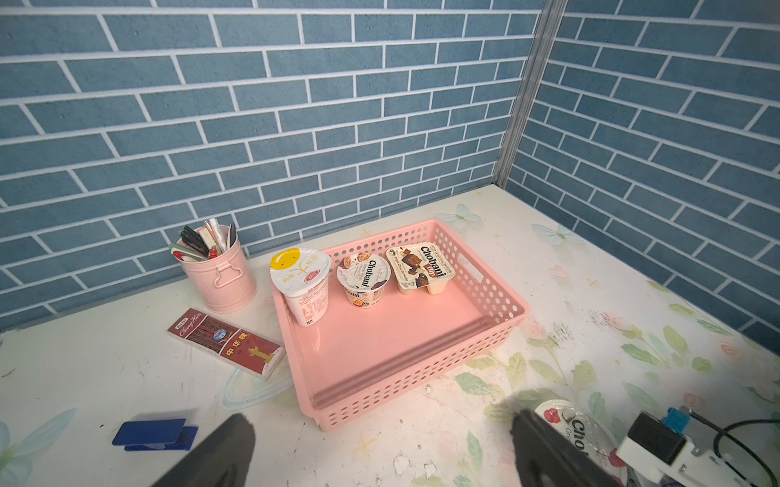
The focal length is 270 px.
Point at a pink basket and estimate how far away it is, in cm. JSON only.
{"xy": [401, 380], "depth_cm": 35.1}
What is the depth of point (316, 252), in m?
0.447
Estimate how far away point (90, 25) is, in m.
0.339
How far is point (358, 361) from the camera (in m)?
0.422
